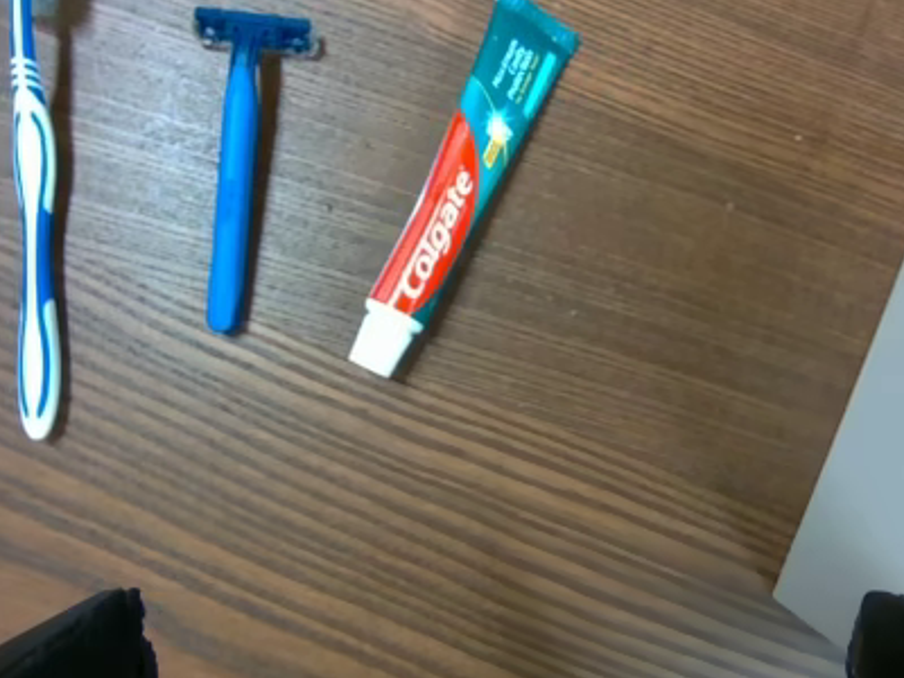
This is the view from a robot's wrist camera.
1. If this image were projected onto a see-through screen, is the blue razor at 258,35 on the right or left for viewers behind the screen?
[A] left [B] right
[B] right
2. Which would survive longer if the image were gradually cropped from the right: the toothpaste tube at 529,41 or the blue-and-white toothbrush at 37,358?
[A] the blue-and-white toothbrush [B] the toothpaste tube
[A] the blue-and-white toothbrush
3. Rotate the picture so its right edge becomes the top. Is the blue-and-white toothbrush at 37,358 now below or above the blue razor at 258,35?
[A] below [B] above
[A] below
